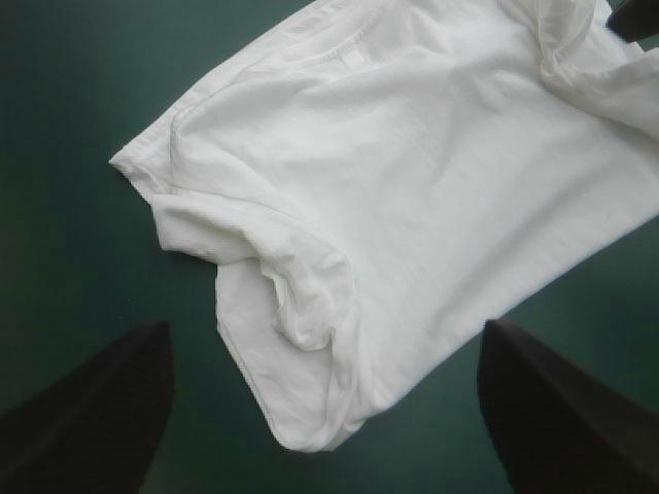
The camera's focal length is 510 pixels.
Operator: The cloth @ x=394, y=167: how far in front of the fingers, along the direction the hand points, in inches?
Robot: 11.4 inches
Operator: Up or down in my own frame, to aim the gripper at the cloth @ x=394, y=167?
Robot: down
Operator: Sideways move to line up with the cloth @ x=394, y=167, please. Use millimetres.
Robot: 56 millimetres to the right
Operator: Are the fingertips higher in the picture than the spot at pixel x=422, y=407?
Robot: yes
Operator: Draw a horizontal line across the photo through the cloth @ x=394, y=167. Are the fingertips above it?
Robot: no
